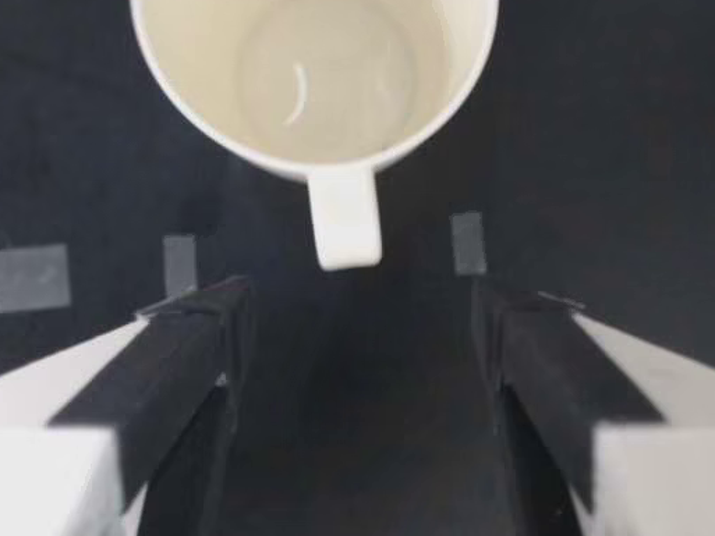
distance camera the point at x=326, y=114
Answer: Around 270mm.
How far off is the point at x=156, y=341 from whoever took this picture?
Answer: 93mm.
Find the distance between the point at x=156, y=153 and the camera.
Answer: Somewhere near 272mm.
